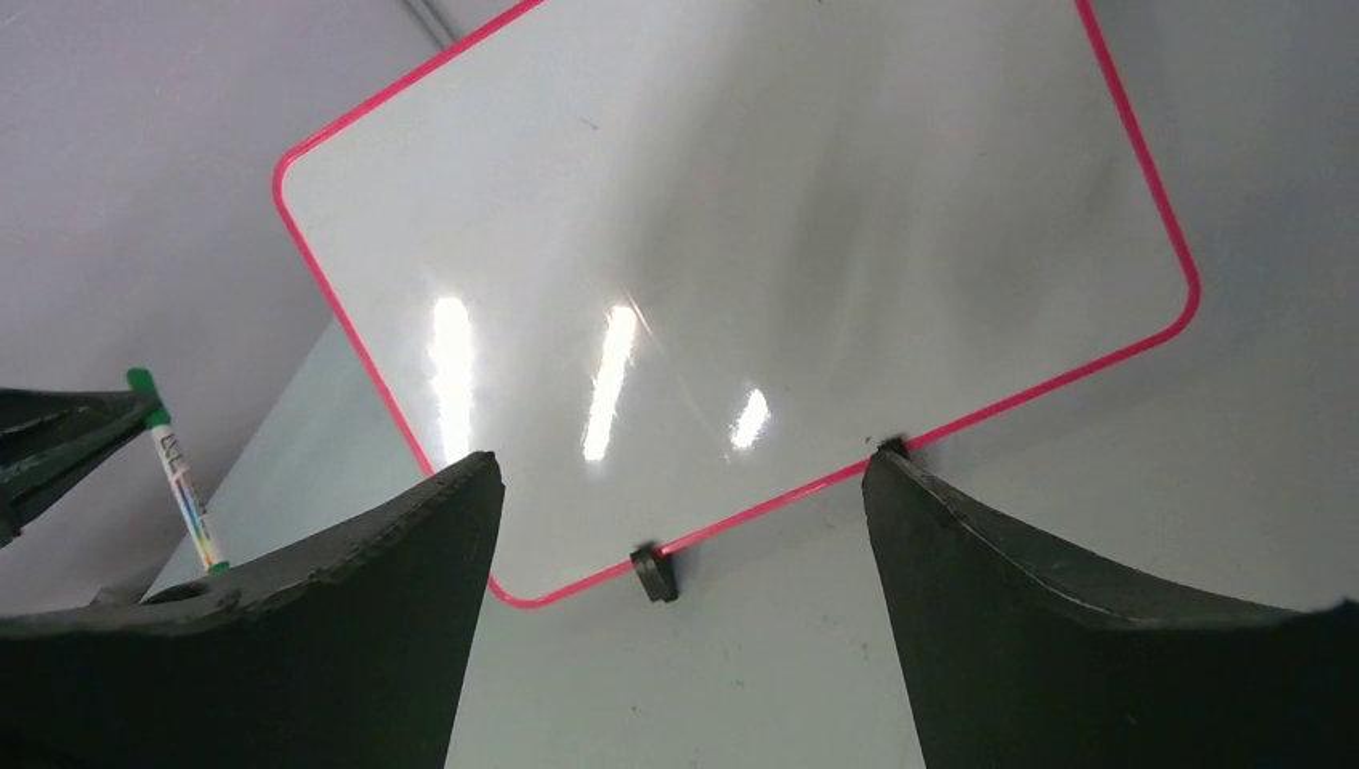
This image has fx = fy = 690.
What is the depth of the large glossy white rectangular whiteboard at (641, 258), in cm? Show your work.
True size ≈ 41.5 cm
Edge pixels: (371, 372), (1111, 61)
Size in the image = sqrt((1111 - 371)^2 + (372 - 61)^2) = 803 px
Distance from the camera = focal length * true size / size in the image = 690 * 41.5 / 803 = 35.7 cm
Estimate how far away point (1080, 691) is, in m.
0.068
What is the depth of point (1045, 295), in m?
0.344
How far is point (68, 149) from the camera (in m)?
0.597
